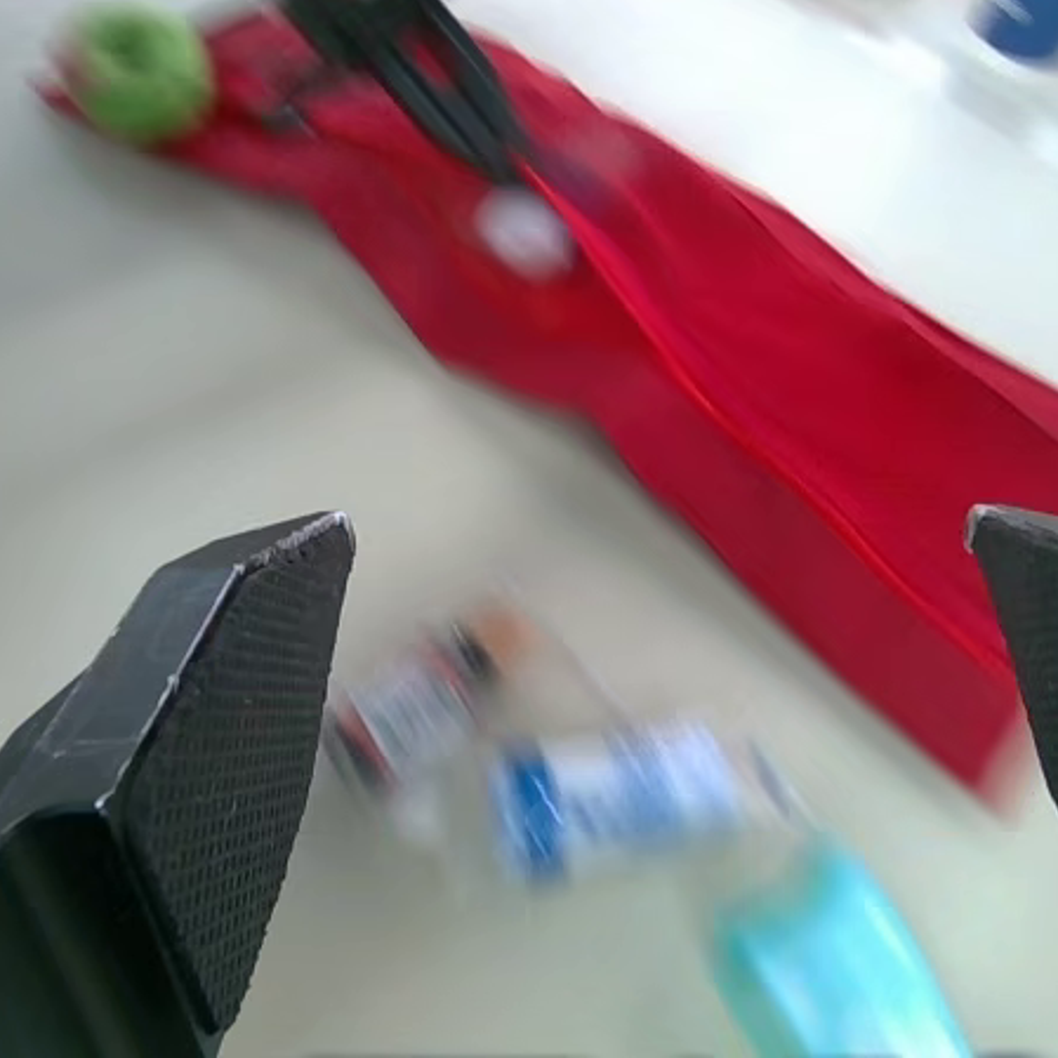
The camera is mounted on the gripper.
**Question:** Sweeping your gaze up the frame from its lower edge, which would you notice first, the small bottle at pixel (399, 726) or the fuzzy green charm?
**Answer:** The small bottle

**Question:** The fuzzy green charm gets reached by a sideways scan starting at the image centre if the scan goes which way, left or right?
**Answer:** Left

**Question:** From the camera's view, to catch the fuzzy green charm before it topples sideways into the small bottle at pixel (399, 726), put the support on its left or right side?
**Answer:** Right

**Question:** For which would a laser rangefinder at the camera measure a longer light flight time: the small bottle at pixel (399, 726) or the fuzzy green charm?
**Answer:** The fuzzy green charm

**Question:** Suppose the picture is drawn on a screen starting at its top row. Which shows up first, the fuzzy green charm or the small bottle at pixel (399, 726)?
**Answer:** The fuzzy green charm

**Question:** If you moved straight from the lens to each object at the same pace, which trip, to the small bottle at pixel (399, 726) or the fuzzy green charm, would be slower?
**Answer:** The fuzzy green charm

